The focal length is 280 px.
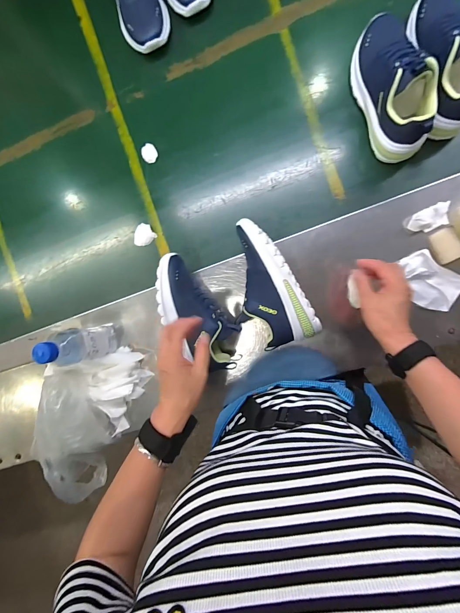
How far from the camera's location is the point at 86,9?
55.0 cm

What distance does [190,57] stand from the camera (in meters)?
0.527

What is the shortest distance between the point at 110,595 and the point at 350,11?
85.8 centimetres

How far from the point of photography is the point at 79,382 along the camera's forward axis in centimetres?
55.2

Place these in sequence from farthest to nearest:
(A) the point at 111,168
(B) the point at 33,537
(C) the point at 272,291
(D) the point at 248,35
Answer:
(B) the point at 33,537, (A) the point at 111,168, (D) the point at 248,35, (C) the point at 272,291

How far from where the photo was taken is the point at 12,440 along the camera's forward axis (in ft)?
2.436

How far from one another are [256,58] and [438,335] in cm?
59.2

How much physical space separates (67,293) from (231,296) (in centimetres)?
38.2

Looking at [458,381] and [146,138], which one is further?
[146,138]

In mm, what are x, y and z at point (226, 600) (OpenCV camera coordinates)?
(-2, 186, 178)

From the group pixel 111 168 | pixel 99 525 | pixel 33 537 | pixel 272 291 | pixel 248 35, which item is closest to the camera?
pixel 99 525

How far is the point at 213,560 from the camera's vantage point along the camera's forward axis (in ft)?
0.652

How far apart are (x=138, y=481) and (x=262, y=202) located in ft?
1.595

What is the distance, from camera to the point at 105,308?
1.953ft

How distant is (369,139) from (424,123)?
11.3 cm

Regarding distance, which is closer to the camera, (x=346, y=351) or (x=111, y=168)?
(x=346, y=351)

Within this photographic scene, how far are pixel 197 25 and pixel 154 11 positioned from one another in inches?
3.11

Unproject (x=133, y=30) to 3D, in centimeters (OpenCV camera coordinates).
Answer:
(-17.4, -49.5, 50.6)

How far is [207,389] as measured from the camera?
0.642 m

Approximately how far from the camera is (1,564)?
57.57 inches

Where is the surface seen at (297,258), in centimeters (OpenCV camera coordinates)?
(12.4, -8.8, 51.8)

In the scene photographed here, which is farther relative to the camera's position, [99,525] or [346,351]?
[346,351]

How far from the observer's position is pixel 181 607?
17.8 centimetres
